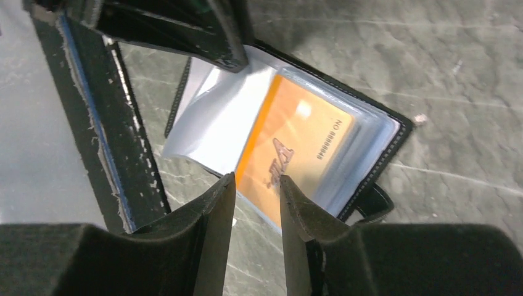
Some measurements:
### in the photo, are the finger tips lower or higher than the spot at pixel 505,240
Higher.

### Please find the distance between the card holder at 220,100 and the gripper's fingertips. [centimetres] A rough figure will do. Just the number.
7

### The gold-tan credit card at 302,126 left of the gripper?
No.

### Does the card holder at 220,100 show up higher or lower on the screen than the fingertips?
Higher.

